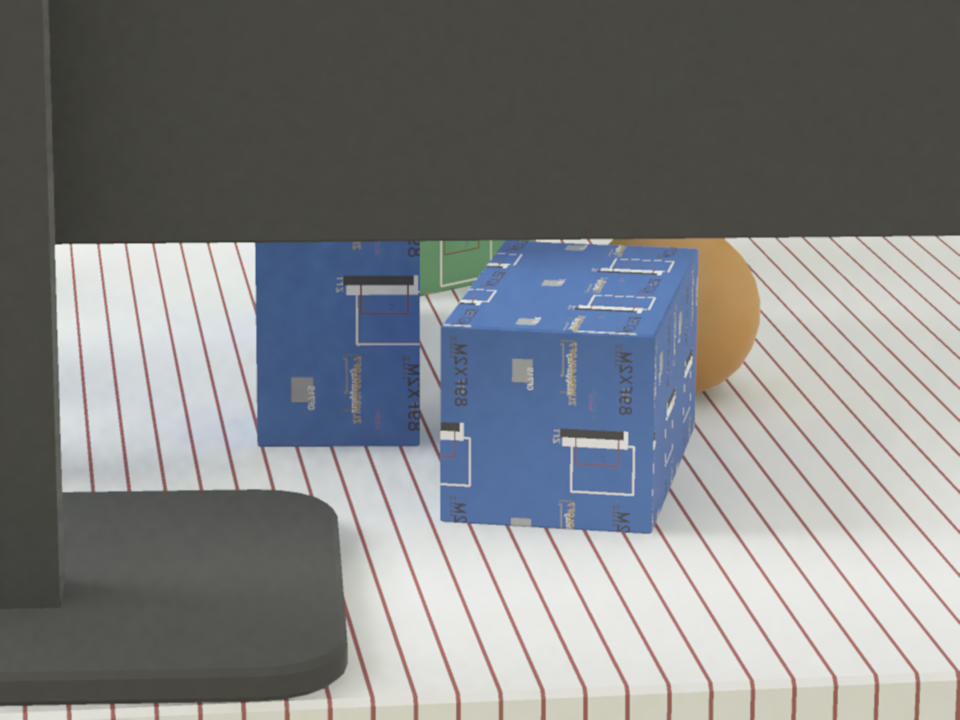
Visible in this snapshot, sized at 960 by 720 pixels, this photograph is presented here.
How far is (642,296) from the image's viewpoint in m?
1.098

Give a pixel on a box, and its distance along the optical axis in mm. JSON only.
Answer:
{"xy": [568, 386], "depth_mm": 1058}

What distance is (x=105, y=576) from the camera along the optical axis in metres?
0.992

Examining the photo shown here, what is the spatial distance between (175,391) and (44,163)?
30.5cm

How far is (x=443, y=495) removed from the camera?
107.4 cm

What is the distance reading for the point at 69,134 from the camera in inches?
37.64

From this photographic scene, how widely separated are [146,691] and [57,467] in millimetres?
81

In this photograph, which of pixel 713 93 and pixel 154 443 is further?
pixel 154 443

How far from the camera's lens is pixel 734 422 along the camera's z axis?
119.2 centimetres

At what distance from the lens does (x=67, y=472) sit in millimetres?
1129

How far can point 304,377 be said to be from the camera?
3.780ft

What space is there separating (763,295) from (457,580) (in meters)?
0.387

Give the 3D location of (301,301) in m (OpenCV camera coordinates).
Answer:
(-0.061, -0.020, 1.145)

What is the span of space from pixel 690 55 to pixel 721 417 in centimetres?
26.2

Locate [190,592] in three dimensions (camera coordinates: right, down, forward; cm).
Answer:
(-8.5, 6.8, 97.9)

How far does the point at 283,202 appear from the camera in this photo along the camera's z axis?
0.965m

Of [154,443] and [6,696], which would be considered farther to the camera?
[154,443]
